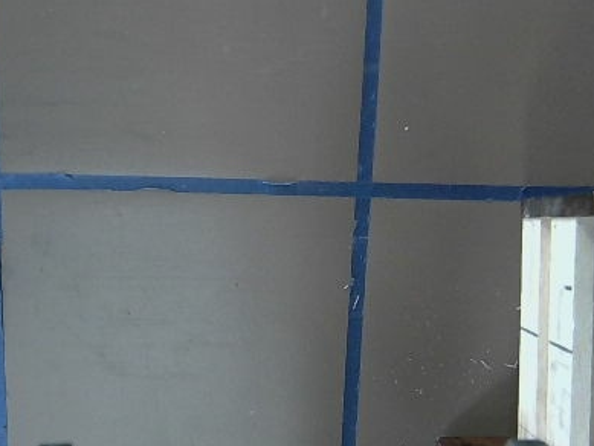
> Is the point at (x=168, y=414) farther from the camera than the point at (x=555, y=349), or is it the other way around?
point at (x=168, y=414)
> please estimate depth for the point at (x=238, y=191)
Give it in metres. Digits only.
0.455
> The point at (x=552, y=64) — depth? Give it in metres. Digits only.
0.455
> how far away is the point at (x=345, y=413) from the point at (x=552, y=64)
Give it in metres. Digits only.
0.253
